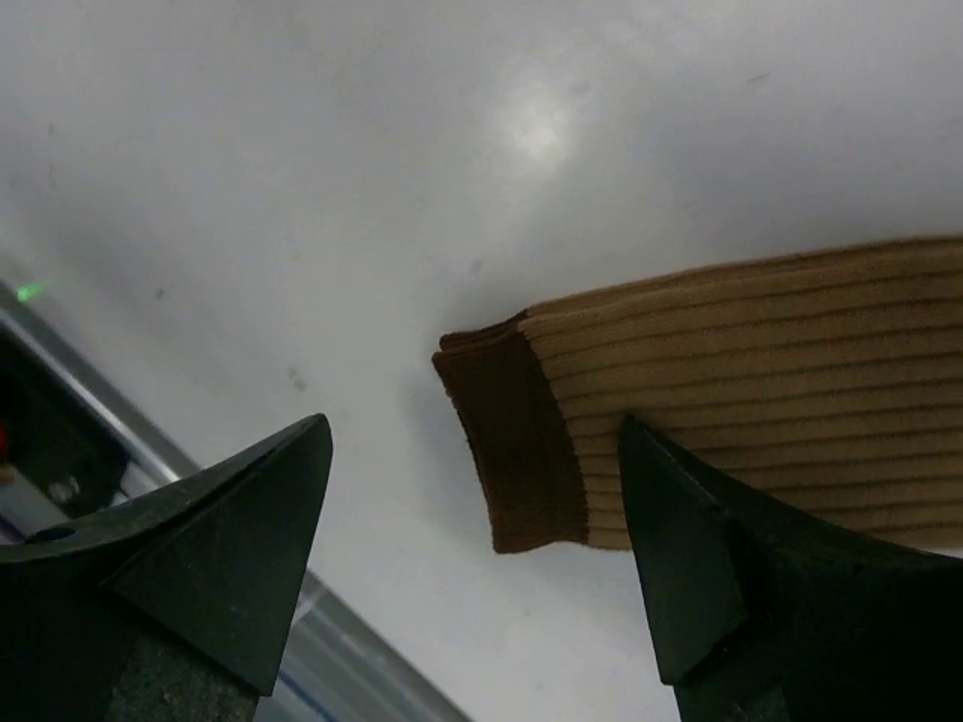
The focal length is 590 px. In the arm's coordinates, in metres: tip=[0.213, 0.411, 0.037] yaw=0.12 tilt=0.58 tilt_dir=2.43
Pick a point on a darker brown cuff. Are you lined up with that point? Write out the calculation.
Darker brown cuff: pixel (519, 436)
Spot straight below the gripper: (501, 398)
Error right in the image ≈ 0.006 m
Error up in the image ≈ -0.012 m
Image right, in the arm's axes = (cos(yaw), sin(yaw)) = (cos(0.12), sin(0.12)) = (0.993, 0.120)
Image up, in the arm's axes = (-sin(yaw), cos(yaw)) = (-0.120, 0.993)
Move = error right · image right + error up · image up = 0.006 · (0.993, 0.120) + (-0.012) · (-0.120, 0.993) = (0.007, -0.011) m
Goal = tip + move = (0.213, 0.411) + (0.007, -0.011) = (0.220, 0.400) m
Length of the move = √(0.007² + (-0.011)²) = 0.013 m
Lined up (within 0.02 m)? 0.013 < 0.02, so yes
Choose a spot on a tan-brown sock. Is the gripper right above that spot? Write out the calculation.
Tan-brown sock: pixel (753, 391)
Spot straight below the gripper: (501, 398)
Error right in the image ≈ 0.062 m
Error up in the image ≈ 0.016 m
Image right, in the arm's axes = (cos(yaw), sin(yaw)) = (cos(0.12), sin(0.12)) = (0.993, 0.120)
Image up, in the arm's axes = (-sin(yaw), cos(yaw)) = (-0.120, 0.993)
Move = error right · image right + error up · image up = 0.062 · (0.993, 0.120) + 0.016 · (-0.120, 0.993) = (0.060, 0.023) m
Goal = tip + move = (0.213, 0.411) + (0.060, 0.023) = (0.273, 0.434) m
Length of the move = √(0.060² + 0.023²) = 0.064 m
Lined up (within 0.02 m)? 0.064 ≥ 0.02, so no
